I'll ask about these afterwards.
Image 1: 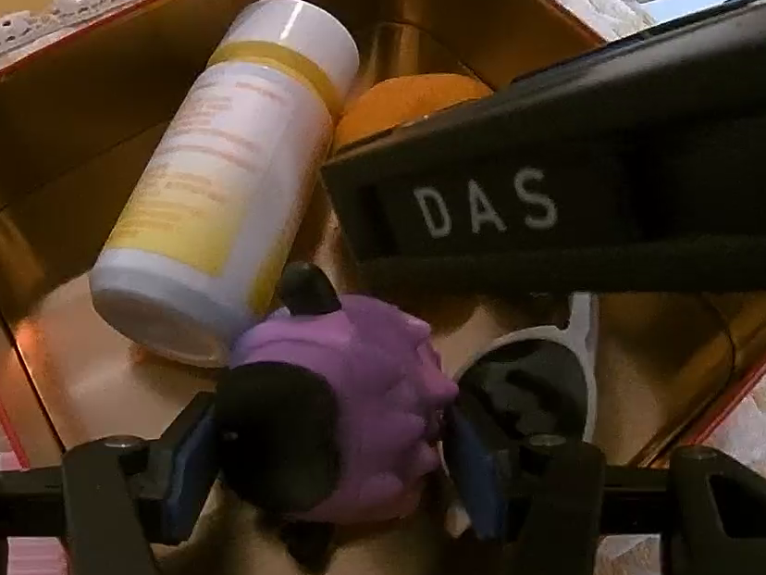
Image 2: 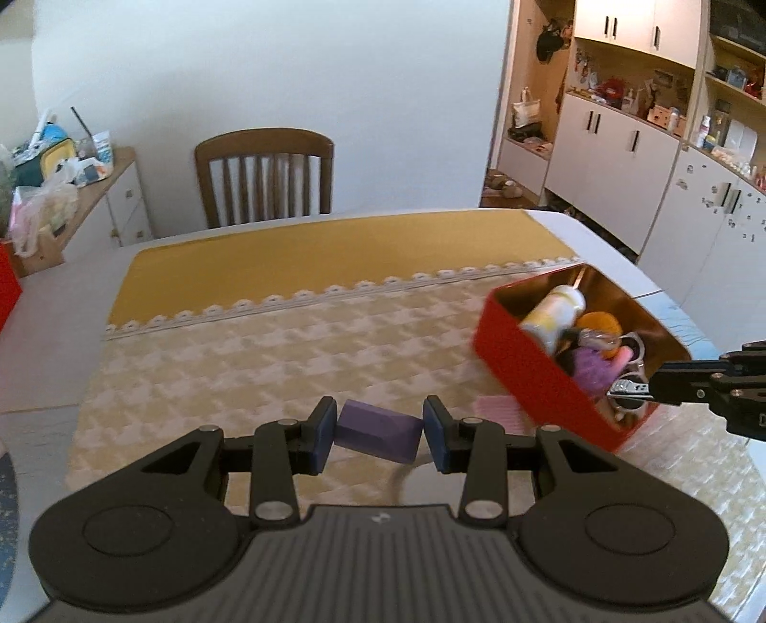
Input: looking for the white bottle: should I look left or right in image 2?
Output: right
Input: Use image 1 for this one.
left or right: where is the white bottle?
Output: left
